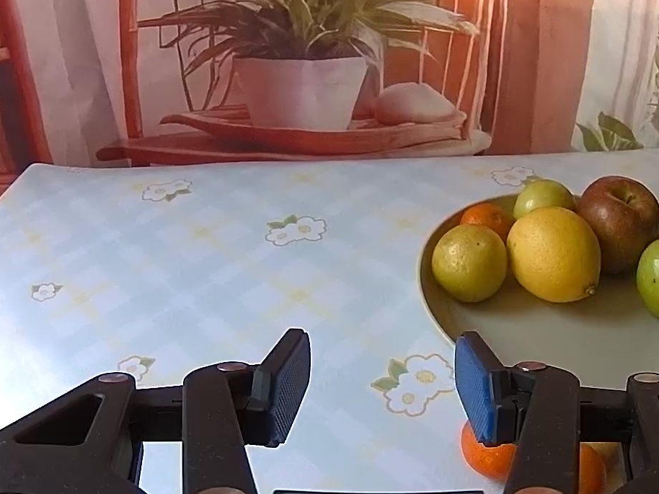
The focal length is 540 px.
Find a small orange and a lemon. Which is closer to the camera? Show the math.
Small orange: pixel (492, 213), depth ≈ 35.3 cm
Lemon: pixel (552, 249), depth ≈ 29.8 cm
Compare the depths: 29.8 < 35.3
Closer: lemon
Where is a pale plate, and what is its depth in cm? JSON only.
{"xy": [604, 337], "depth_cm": 30.0}
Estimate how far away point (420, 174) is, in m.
0.47
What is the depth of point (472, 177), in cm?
47.0
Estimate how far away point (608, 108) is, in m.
0.62
